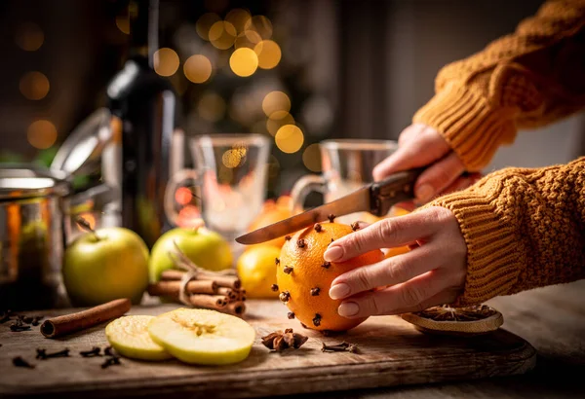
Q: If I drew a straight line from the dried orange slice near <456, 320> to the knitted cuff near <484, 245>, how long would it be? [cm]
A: 6.7 centimetres.
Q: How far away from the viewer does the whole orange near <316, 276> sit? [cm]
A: 61.7 centimetres.
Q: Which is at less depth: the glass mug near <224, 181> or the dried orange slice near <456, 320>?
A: The dried orange slice.
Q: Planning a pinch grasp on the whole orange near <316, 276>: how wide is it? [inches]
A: 3.1 inches.
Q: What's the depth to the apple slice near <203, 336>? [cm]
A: 58.6 centimetres.
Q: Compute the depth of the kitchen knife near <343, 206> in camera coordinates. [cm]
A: 71.2 centimetres.
